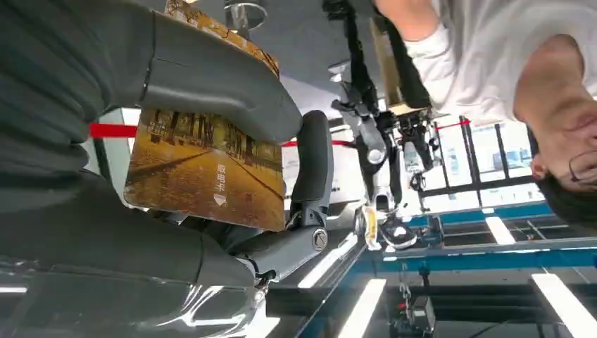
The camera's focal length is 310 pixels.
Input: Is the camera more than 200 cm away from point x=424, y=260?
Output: yes
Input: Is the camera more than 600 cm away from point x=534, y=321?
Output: no
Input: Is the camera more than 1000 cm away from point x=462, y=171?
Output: no
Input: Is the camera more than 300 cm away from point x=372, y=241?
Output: no
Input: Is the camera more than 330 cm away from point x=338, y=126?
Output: yes
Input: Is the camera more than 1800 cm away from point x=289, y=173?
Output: no
